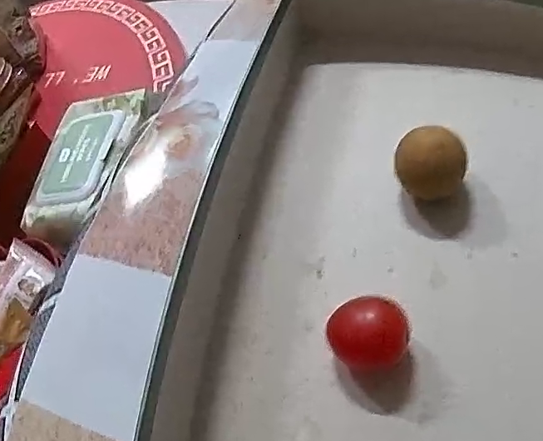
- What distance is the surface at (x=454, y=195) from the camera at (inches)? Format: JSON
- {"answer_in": 7.0}
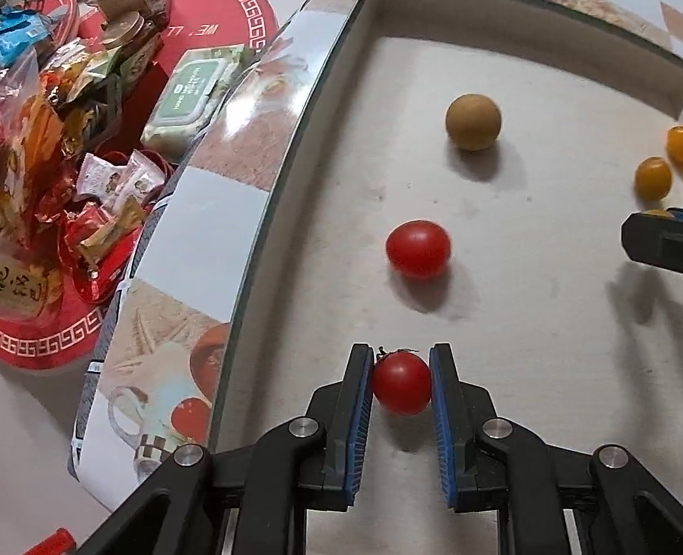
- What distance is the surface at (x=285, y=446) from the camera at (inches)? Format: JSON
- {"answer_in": 3.1}
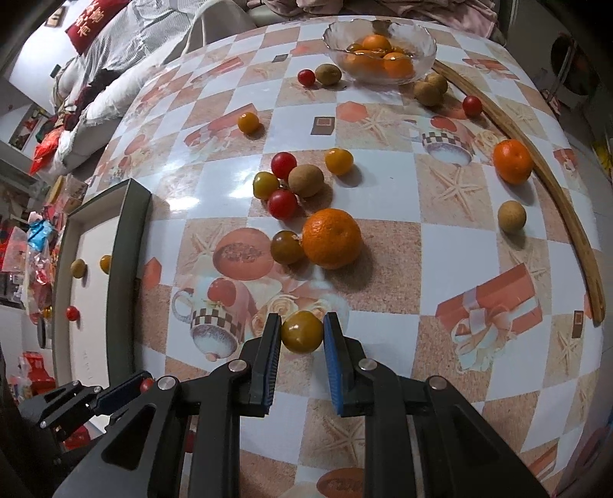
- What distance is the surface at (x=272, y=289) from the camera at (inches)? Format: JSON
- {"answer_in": 6.6}
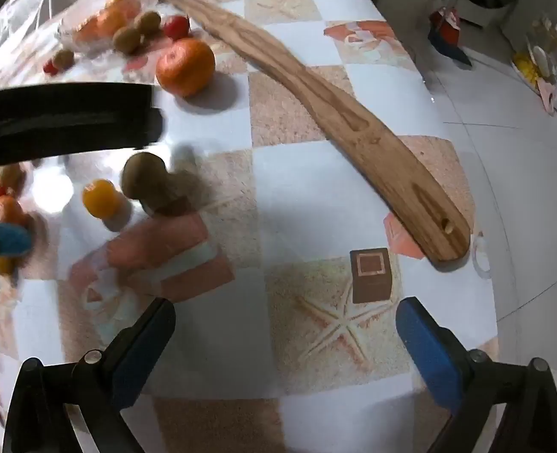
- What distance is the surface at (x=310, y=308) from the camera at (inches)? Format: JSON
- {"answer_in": 4.4}
